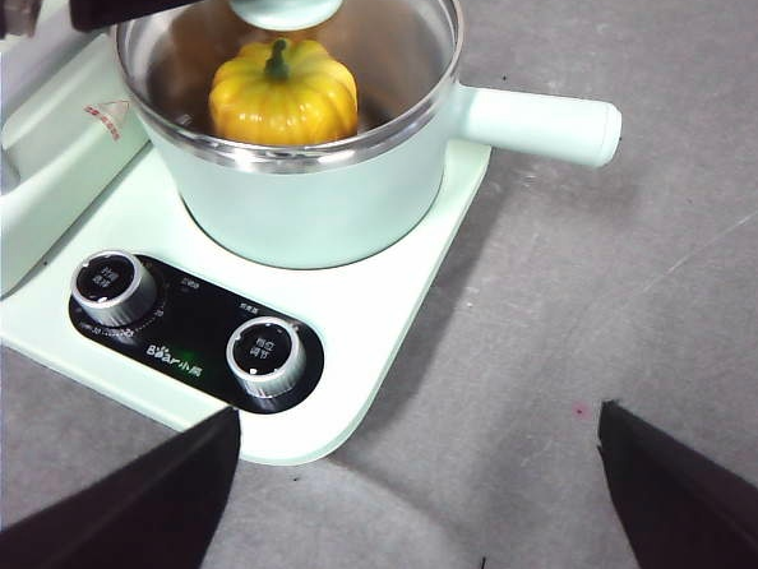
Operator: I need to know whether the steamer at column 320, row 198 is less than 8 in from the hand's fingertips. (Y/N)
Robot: Y
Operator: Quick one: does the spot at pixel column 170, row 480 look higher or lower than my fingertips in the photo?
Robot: lower
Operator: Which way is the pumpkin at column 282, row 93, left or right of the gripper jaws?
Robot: left
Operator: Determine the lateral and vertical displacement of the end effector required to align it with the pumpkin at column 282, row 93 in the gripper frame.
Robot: left 3 in / up 2 in
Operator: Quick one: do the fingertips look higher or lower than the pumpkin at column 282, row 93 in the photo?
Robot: lower
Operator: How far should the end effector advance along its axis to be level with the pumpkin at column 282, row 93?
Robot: 8 in
